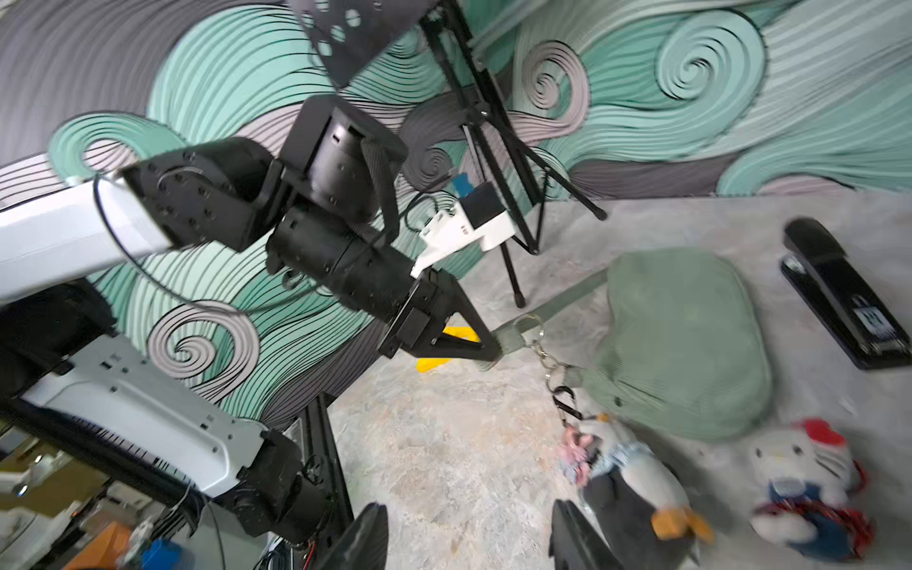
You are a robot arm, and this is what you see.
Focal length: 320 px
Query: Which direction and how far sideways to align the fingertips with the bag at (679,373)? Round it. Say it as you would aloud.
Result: right nine inches
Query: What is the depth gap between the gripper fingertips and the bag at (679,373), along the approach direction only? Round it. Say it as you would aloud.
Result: eight inches
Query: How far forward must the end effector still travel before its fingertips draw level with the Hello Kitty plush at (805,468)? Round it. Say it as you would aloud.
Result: three inches
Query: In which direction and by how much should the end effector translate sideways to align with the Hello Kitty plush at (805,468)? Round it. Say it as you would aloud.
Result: right eight inches
